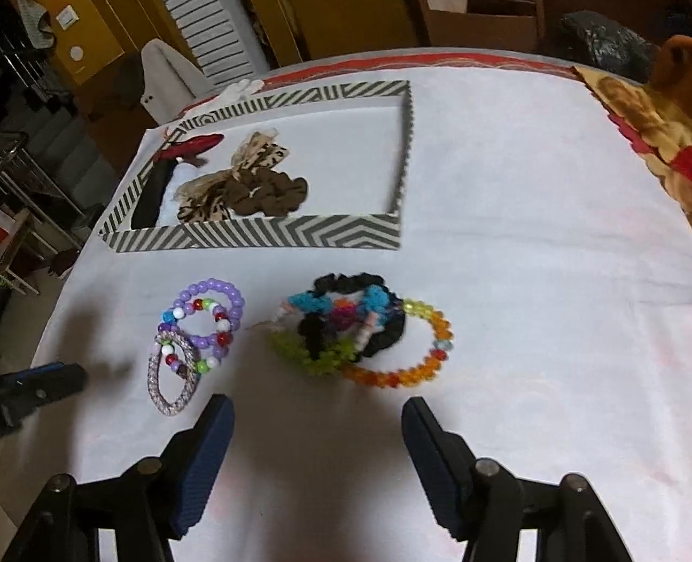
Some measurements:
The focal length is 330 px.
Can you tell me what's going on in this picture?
A gripper is held over a table with a white cover, where colourful beaded bracelets lie in two groups in front of a shallow patterned box holding fabric hair accessories.

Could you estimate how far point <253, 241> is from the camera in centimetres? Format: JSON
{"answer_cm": 25.7}

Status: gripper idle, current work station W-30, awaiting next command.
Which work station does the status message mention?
W-30

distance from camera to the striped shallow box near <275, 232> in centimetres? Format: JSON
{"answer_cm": 23.9}

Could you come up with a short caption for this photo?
Sorting bracelets and hair accessories

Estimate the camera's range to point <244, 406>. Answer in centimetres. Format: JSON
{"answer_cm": 19.2}

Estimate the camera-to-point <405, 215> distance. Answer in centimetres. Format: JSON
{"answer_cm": 25.3}

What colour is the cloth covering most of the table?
The cloth is white.

